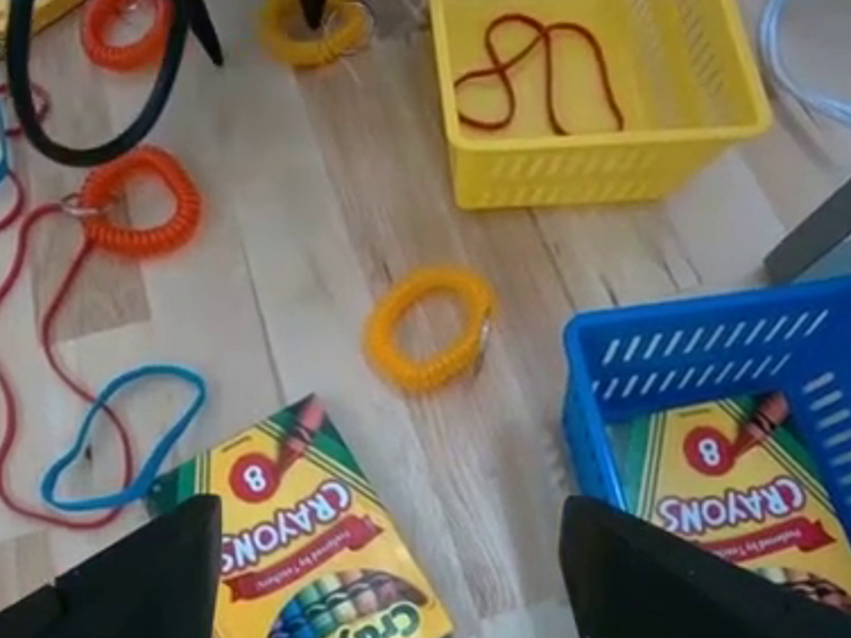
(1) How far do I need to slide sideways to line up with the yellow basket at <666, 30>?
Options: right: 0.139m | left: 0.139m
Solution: right: 0.139m
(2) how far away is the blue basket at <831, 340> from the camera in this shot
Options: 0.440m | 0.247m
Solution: 0.247m
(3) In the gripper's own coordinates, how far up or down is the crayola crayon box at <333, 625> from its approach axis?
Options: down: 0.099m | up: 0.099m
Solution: down: 0.099m
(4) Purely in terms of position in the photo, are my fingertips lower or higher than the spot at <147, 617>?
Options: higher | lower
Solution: higher
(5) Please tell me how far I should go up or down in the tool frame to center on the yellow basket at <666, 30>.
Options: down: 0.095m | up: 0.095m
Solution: up: 0.095m
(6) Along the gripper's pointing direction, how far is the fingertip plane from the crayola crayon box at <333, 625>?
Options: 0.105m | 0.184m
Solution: 0.105m
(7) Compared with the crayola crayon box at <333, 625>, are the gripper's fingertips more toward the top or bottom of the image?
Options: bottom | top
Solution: top
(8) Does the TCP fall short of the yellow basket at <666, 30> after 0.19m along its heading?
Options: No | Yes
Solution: Yes
